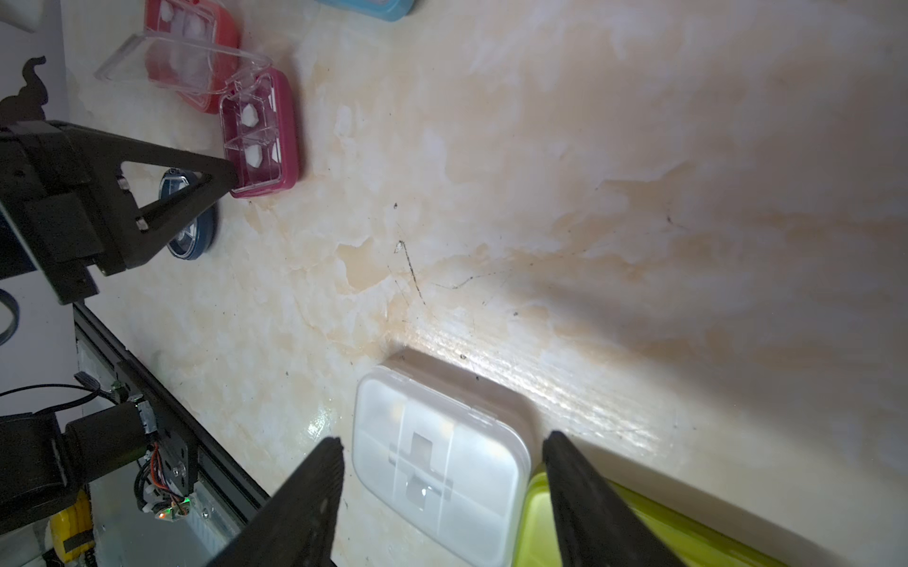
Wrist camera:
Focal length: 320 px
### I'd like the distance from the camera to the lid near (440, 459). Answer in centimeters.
15.7 centimeters

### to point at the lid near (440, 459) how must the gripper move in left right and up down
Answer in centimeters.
left 0.3 centimeters, down 5.8 centimeters

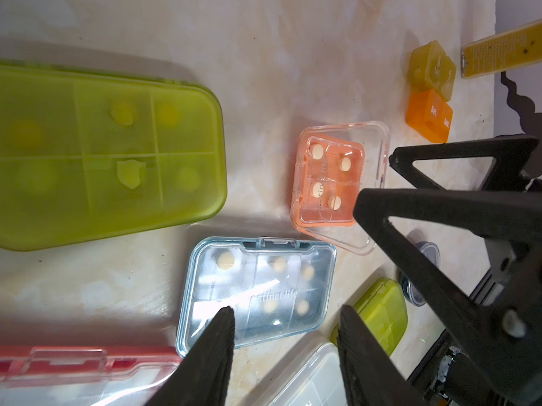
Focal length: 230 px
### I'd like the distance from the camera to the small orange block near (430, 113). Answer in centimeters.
25.6 centimeters

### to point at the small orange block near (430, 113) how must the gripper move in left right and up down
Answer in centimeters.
right 16.3 centimeters, up 4.5 centimeters

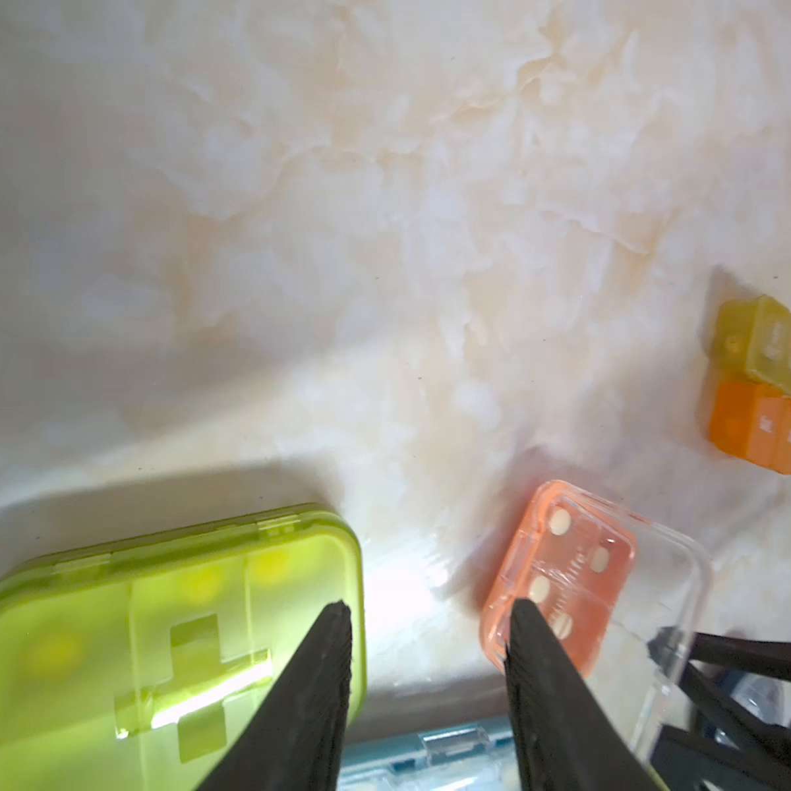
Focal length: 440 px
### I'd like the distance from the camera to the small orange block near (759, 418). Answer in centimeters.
25.0 centimeters

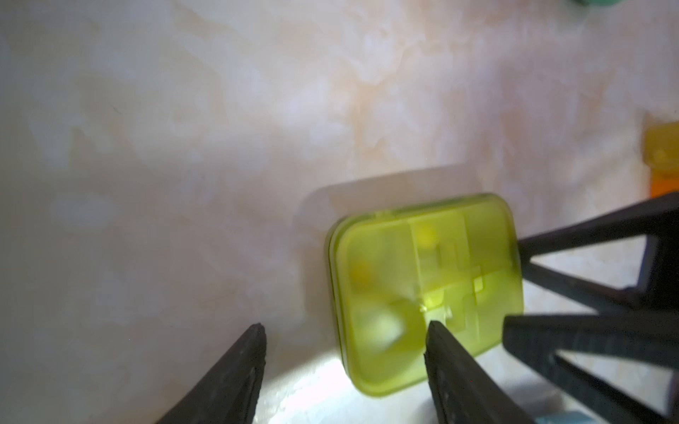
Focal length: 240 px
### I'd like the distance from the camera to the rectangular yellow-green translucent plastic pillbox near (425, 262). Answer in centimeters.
10.4 centimeters

